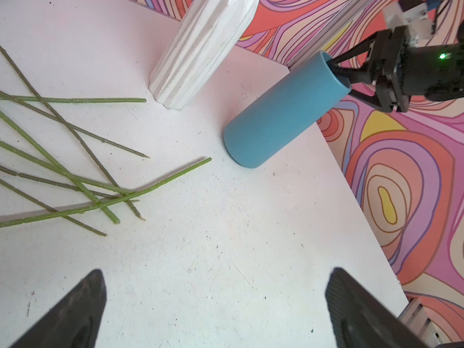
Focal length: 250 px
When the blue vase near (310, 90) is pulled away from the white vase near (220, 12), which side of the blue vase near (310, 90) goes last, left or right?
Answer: left
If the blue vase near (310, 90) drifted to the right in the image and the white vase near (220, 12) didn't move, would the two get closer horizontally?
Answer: no
